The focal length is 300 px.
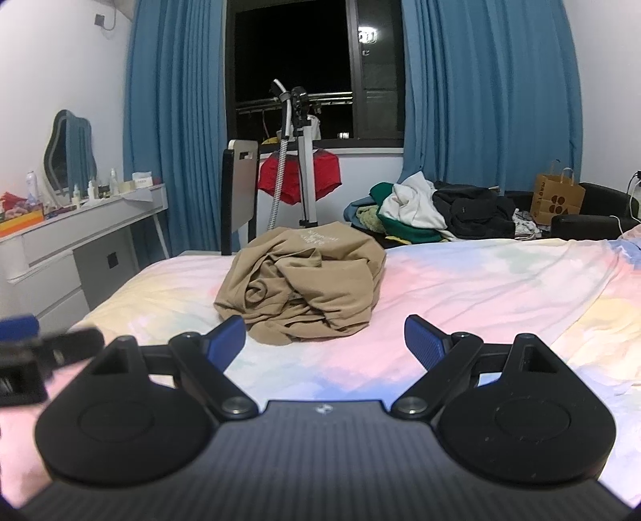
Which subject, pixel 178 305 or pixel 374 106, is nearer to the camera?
pixel 178 305

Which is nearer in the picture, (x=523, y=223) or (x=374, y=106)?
(x=523, y=223)

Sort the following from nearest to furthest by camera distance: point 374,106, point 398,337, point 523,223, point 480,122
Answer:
point 398,337 < point 523,223 < point 480,122 < point 374,106

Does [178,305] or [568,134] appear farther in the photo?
[568,134]

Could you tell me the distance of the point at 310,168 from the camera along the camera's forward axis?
117.5 cm

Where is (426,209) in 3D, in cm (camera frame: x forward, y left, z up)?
(113.3, -39.9, 16.8)

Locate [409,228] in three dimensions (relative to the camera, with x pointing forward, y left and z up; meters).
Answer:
(1.158, -0.332, 0.092)

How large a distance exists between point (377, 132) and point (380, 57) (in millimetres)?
513

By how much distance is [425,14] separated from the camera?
47.81 inches

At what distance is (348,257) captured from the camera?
45.2 cm

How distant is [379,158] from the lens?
5.370ft

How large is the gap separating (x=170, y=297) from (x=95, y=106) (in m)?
1.860

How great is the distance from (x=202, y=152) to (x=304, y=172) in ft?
3.165

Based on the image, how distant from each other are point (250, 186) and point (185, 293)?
900mm

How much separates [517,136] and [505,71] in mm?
389

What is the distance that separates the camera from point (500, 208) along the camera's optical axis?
1.080 m

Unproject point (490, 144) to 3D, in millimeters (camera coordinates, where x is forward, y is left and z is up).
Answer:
(1421, -929, 600)

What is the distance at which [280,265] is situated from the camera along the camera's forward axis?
1.370 ft

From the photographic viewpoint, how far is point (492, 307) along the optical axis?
397mm

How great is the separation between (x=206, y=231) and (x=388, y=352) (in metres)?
1.810

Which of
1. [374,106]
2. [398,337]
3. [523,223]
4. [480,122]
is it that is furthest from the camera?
[374,106]

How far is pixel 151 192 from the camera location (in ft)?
5.094

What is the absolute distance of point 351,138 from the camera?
166.2 centimetres
